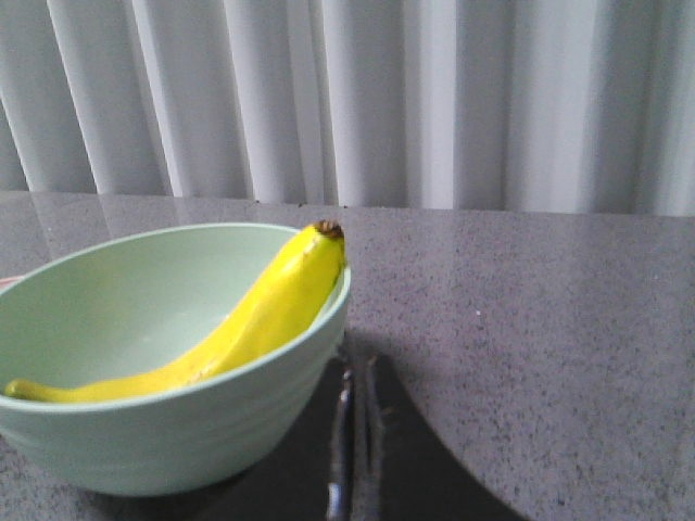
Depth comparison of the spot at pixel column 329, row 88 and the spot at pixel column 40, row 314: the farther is the spot at pixel column 329, row 88.
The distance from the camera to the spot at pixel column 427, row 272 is 19.5 inches.
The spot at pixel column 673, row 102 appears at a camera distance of 22.1 inches.
